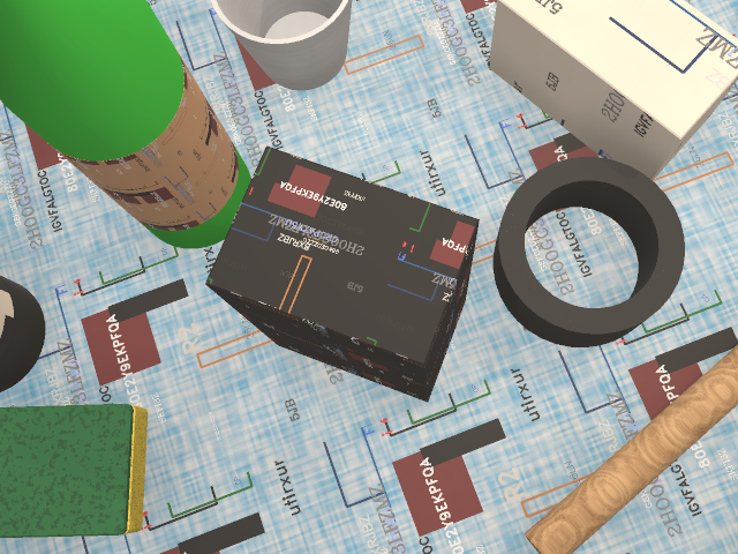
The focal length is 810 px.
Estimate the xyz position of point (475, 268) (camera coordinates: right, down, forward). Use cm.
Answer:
(6.7, -0.5, 51.1)

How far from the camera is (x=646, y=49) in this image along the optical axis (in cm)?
44.9

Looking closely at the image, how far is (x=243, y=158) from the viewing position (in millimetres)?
541

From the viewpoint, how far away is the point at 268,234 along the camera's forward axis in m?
0.350

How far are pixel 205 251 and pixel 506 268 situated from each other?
0.196 metres

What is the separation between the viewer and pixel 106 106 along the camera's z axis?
13.55 inches

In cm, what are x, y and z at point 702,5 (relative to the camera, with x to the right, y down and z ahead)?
(22.6, -18.4, 54.2)

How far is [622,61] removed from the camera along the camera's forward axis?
1.469 feet

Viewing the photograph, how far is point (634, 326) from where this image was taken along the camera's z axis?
0.447m

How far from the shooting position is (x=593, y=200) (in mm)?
498

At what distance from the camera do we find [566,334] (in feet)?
1.507

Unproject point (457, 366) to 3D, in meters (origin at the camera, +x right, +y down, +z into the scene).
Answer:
(0.054, 0.055, 0.497)

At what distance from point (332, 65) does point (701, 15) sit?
0.225m

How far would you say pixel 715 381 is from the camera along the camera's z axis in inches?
18.08
